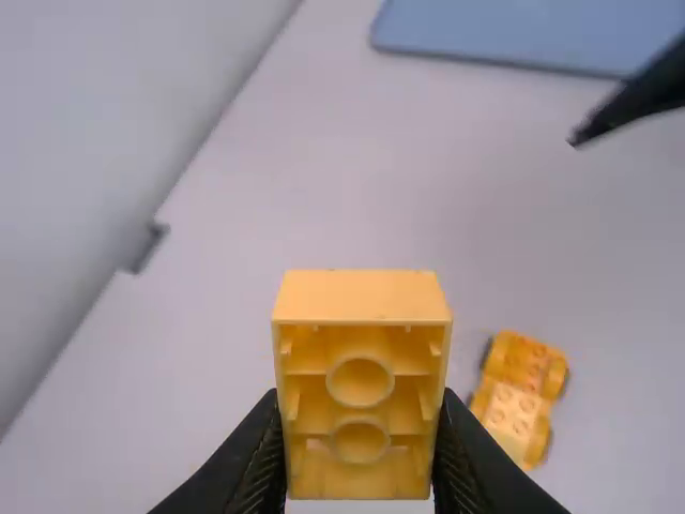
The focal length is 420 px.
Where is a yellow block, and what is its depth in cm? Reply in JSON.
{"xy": [360, 298], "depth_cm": 7.9}
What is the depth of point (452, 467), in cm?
7.2
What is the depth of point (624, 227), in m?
0.382
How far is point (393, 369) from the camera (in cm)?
7.9
